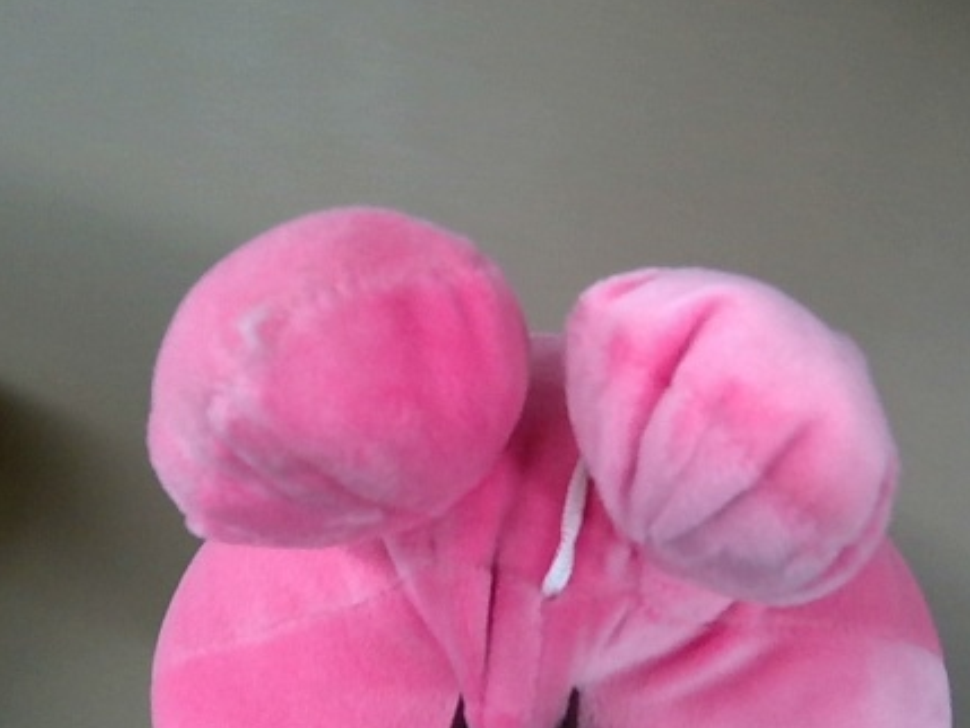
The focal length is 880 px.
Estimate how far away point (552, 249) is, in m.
0.358
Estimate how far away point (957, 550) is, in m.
0.369
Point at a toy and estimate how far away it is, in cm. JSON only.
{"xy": [448, 505], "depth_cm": 13.7}
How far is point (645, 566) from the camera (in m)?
0.137
